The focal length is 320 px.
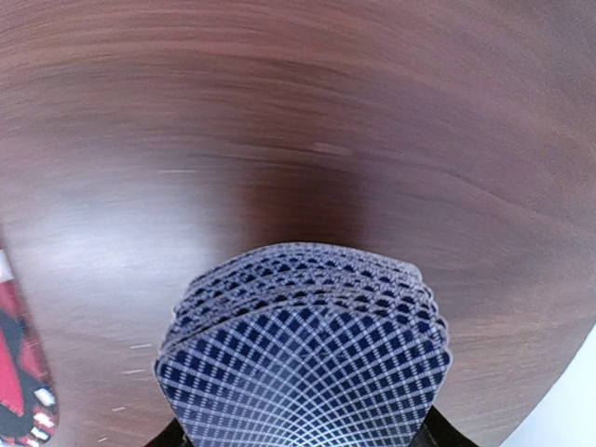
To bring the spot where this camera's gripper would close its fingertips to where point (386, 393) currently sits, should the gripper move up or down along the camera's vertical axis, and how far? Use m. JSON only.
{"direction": "up", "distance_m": 0.017}

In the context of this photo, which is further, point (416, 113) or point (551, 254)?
point (551, 254)

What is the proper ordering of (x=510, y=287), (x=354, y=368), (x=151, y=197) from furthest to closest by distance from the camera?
1. (x=510, y=287)
2. (x=151, y=197)
3. (x=354, y=368)

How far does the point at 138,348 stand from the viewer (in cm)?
10.3

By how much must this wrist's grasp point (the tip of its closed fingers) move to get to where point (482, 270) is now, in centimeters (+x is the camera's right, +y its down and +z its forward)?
(6.1, -3.8, 0.4)

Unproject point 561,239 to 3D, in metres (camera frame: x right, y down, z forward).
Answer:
(0.100, 0.007, 0.094)

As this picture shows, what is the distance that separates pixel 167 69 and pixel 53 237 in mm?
67

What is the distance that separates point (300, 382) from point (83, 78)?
0.092 metres

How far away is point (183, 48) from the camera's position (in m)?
0.065

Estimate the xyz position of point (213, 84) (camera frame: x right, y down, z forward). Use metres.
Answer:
(-0.021, -0.033, 0.069)

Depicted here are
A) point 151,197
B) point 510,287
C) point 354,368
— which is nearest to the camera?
point 354,368

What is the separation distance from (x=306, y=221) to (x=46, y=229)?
0.283 ft

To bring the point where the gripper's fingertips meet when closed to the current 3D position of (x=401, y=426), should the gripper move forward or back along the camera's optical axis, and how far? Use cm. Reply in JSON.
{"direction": "back", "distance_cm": 2.8}

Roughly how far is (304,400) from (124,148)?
0.251 ft

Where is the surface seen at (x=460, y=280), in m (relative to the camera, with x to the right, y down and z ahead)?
(0.054, 0.020, 0.097)

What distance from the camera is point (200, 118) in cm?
7.2

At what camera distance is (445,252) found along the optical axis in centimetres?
9.2

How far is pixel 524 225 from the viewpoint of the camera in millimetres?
90

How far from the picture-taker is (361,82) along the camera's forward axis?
71 mm

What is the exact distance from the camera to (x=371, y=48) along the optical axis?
6.7 cm

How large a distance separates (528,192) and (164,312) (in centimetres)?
12.7

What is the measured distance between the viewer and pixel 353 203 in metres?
0.084

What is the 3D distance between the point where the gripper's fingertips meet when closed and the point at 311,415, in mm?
30

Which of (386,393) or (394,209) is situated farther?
(394,209)

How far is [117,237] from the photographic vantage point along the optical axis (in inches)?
3.31

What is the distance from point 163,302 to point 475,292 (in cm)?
10.7
